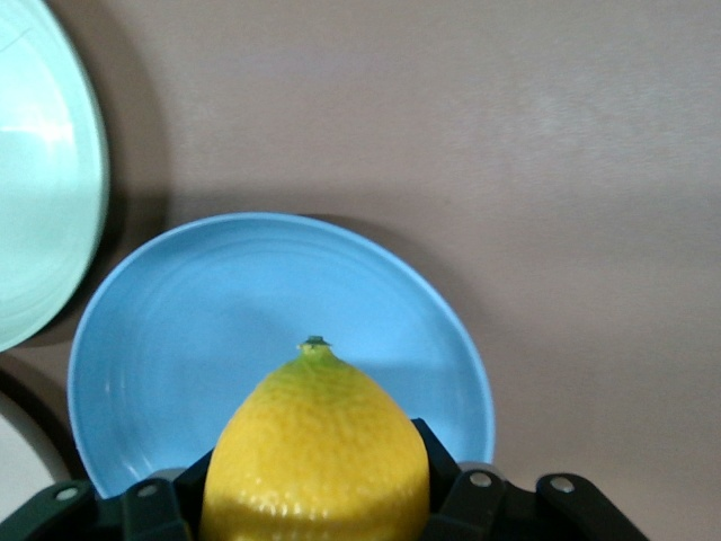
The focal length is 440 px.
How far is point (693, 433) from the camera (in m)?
0.204
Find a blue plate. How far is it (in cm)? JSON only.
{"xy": [203, 327], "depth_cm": 21.2}
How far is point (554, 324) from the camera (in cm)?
20.0
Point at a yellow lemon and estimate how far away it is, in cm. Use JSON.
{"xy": [317, 451], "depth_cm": 9.9}
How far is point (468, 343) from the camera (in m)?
0.180
